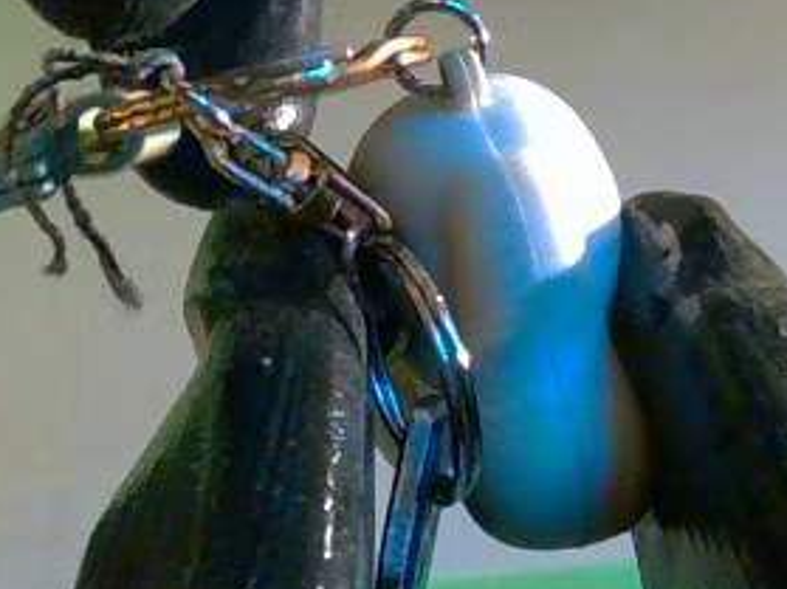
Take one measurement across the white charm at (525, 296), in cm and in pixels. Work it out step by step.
Real span ≈ 3.9 cm
Endpoints: (448, 70), (607, 537)
Span in the image = √((607 - 448)² + (537 - 70)²) = 493 px
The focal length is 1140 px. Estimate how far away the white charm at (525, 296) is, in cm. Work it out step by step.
Distance from the camera = focal length × real span / span in the image = 1140 × 3.9 / 493 = 9.0 cm
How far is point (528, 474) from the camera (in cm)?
8.0
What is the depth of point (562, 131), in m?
0.092
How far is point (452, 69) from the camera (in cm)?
9.5
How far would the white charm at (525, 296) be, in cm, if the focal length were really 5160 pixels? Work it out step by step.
Distance from the camera = focal length × real span / span in the image = 5160 × 3.9 / 493 = 40.8 cm
